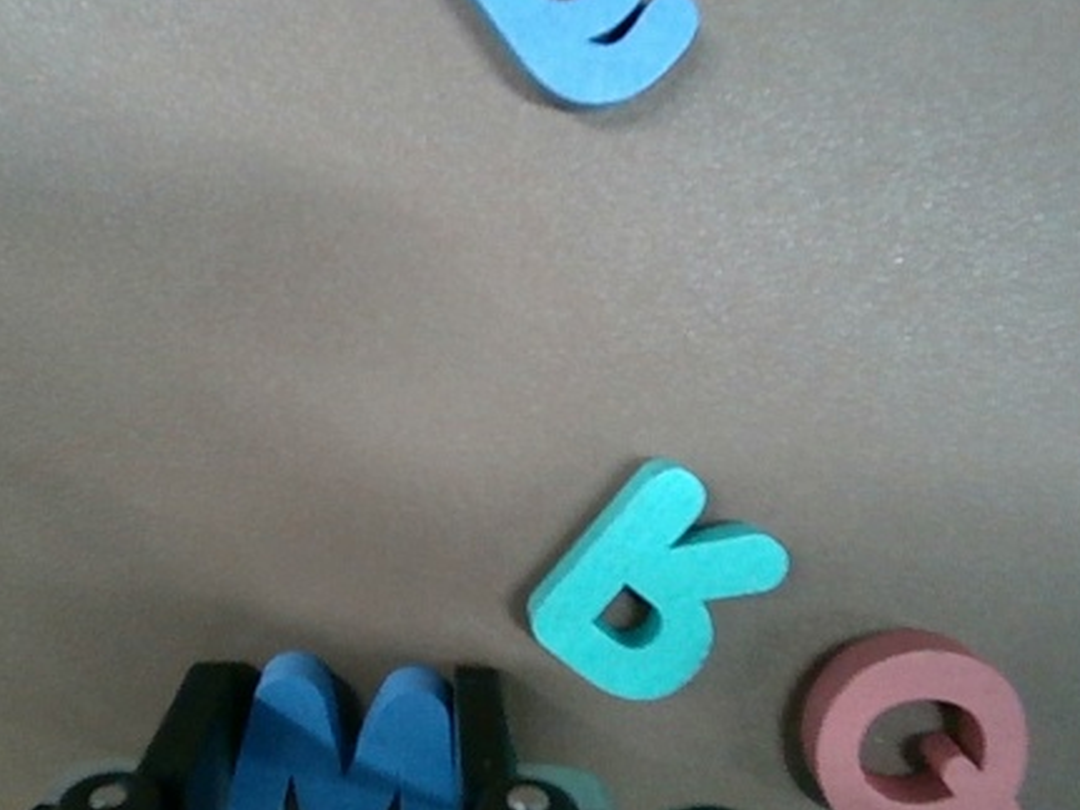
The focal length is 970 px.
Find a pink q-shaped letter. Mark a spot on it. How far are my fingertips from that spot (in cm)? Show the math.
Where the fingertips would meet: at (342, 751), depth ≈ 16.4 cm
Pink q-shaped letter: at (965, 798), depth ≈ 14.6 cm
Forward = object depth − fingertip depth = 14.6 − 16.4 = -1.8 cm
Right of the fingertips ≈ 9.6 cm
Down from the fingertips ≈ 0.1 cm
Straight-line distance = √(forward² + right² + down²) = √((-1.8)² + 9.6² + 0.1²) = 9.8 cm
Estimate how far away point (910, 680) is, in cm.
14.3
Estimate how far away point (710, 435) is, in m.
0.147
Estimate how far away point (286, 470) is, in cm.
14.9
